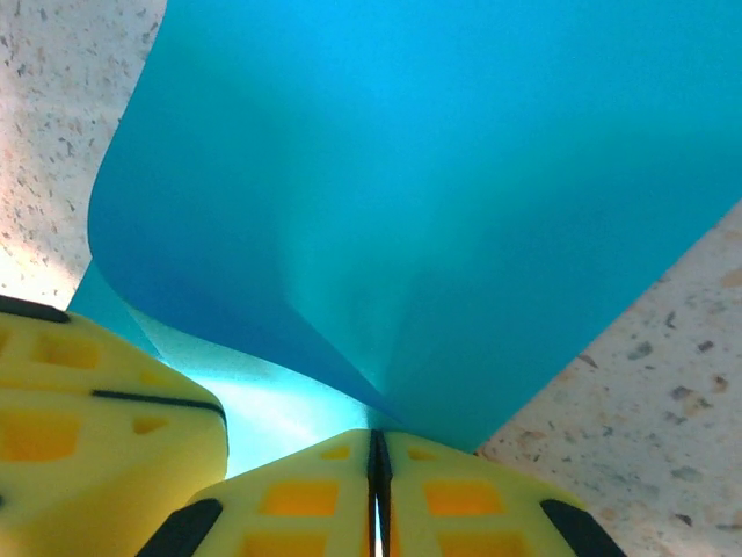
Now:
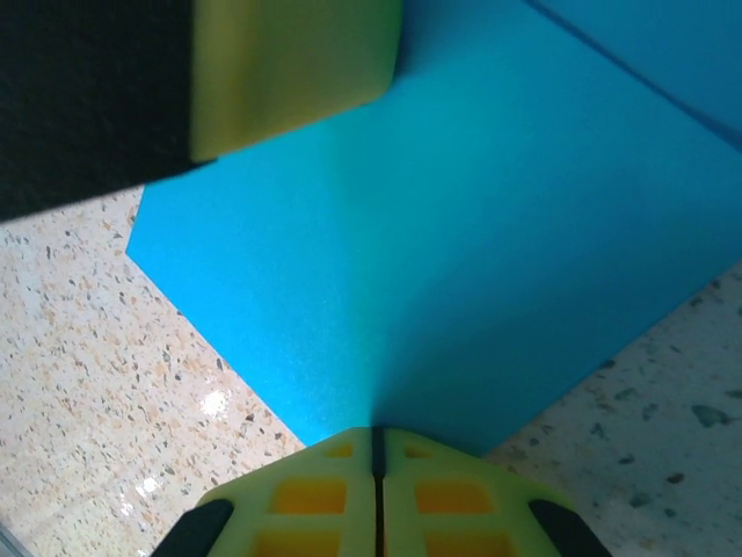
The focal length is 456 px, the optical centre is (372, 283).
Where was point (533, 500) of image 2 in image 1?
on the gripper
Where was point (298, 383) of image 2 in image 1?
hidden
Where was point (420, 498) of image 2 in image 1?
on the gripper
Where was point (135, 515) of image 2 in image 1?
out of view
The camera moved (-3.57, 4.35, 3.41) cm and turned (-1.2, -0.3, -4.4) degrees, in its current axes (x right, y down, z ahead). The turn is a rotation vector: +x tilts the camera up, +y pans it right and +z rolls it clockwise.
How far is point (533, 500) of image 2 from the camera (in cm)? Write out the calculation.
Same point in image 1: it moves with the camera, so can't triangulate
Depth by eye ≈ 6.2 cm
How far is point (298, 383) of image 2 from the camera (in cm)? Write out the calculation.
Same point in image 1: hidden, so can't triangulate
Depth by eye ≈ 9.9 cm
